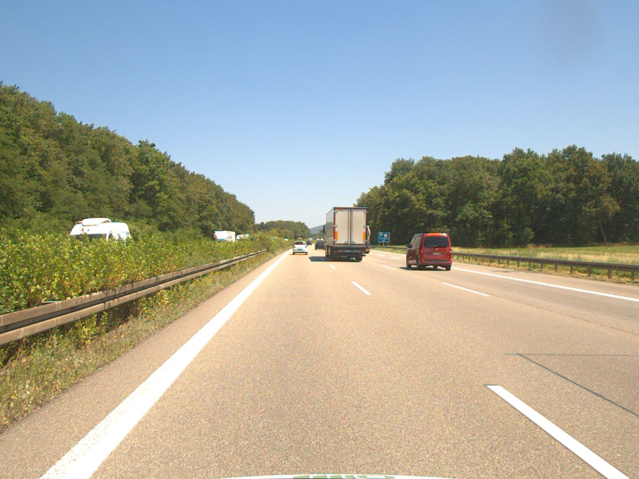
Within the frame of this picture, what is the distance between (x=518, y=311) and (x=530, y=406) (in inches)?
345

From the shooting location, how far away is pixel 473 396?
6.50m

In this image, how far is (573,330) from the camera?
452 inches

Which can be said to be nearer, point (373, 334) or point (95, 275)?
point (95, 275)

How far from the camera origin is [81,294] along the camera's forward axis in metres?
8.92

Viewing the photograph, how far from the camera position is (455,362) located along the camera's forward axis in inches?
322

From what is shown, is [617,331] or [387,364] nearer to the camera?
[387,364]

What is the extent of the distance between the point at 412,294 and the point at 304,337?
30.0ft

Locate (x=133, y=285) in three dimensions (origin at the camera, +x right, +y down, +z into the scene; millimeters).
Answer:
(-3325, 784, 11515)

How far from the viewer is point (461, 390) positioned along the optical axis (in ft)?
21.9

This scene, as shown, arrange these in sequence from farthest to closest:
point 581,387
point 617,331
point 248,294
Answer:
point 248,294 > point 617,331 > point 581,387

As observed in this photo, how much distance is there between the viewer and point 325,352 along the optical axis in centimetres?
885

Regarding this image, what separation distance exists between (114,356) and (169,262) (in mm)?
5683

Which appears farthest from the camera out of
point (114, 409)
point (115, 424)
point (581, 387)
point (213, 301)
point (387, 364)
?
point (213, 301)

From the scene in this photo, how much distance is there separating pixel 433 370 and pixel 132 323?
5329 mm

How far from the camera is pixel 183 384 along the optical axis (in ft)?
22.3

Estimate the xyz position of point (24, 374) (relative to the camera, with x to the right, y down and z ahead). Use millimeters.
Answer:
(-3216, 1401, 7007)

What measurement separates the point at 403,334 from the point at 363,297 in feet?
22.3

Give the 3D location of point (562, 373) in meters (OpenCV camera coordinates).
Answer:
(2.89, 1.53, 7.74)

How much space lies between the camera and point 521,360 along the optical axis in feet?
27.6

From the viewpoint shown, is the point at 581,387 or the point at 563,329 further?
the point at 563,329

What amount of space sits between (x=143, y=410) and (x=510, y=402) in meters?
3.44

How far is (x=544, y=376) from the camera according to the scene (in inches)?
293
